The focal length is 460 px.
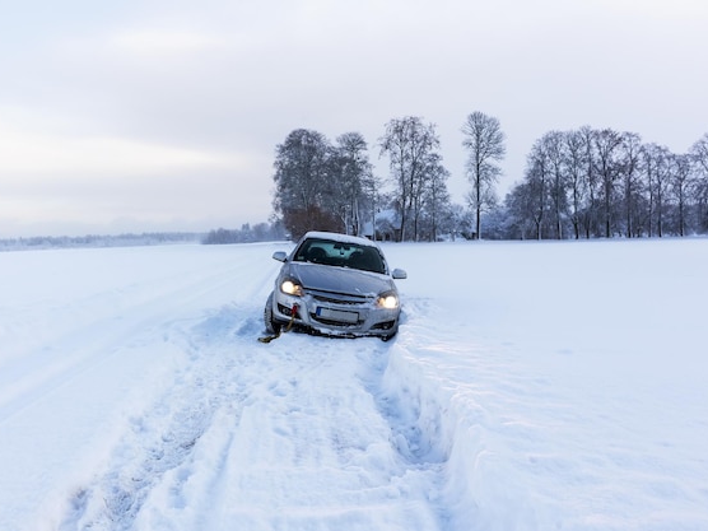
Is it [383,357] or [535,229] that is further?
[535,229]

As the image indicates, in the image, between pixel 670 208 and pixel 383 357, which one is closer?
pixel 383 357

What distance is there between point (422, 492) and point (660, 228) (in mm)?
61883

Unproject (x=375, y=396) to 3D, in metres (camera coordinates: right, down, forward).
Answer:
(0.22, 1.40, 4.90)

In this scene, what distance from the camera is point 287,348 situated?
6534mm

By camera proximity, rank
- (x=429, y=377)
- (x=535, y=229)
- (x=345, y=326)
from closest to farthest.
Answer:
(x=429, y=377) < (x=345, y=326) < (x=535, y=229)

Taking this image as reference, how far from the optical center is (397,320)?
7458mm

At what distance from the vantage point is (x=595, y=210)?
51.8 m

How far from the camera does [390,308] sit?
7281 mm

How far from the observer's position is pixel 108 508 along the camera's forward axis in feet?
9.07

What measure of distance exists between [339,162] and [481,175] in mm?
14947

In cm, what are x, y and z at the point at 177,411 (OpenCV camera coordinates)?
(-167, 138, 429)

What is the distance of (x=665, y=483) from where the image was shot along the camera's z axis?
266cm

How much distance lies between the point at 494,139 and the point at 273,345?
44576 millimetres

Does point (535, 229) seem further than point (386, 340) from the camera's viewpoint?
Yes

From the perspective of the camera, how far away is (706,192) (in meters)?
52.1

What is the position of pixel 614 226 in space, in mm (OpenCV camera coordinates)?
(30641, -4658, 55183)

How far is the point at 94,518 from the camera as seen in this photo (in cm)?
265

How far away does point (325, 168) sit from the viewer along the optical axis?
50.6m

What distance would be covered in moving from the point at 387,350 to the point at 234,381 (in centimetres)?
236

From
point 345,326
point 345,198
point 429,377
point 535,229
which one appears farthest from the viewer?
point 535,229

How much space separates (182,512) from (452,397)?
2384mm

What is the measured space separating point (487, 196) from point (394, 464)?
1833 inches
